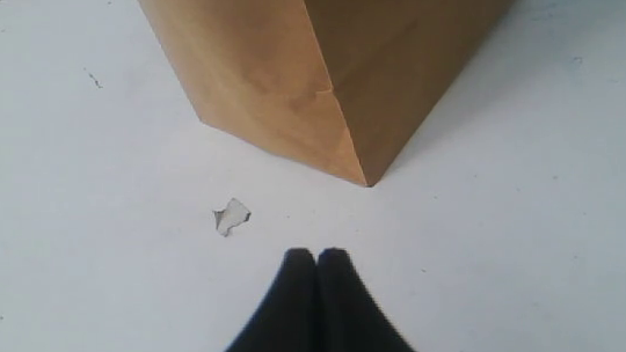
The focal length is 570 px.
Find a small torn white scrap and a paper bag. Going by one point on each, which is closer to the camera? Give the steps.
Small torn white scrap: pixel (235, 213), depth ≈ 32.2 cm
Paper bag: pixel (315, 13), depth ≈ 23.2 cm
Depths: 23.2 < 32.2
Closer to the camera: paper bag
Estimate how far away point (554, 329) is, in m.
0.23
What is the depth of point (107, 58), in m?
0.49
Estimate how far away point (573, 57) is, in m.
0.34
